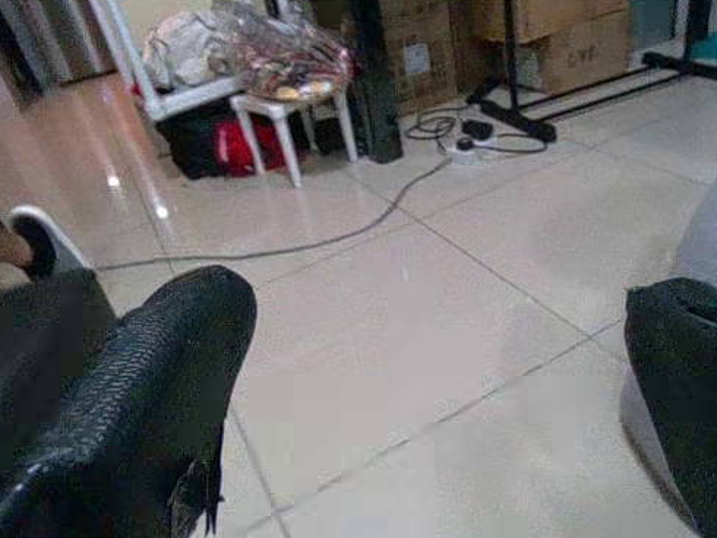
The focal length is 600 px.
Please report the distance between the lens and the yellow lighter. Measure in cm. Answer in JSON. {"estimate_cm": null}
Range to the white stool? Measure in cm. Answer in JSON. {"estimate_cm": 156.9}
